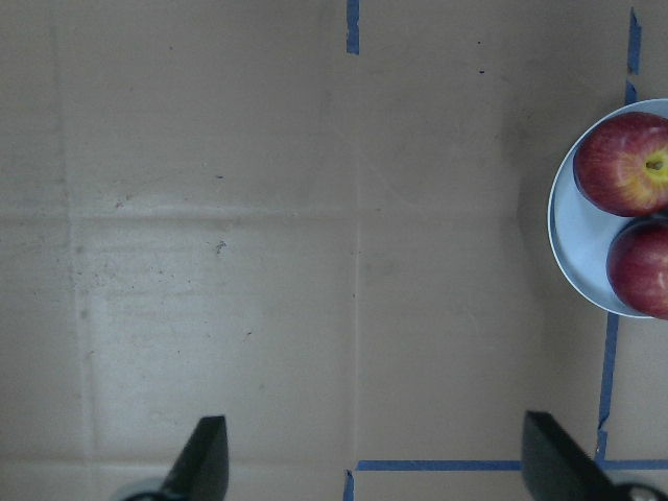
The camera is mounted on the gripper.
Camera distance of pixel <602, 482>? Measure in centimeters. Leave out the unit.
11.0

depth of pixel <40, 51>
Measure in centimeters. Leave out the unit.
40.3

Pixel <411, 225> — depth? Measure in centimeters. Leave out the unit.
42.3

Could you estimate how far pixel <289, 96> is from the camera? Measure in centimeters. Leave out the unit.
40.8

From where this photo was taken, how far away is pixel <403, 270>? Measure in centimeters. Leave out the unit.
42.9

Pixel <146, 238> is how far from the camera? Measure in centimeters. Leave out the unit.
42.6

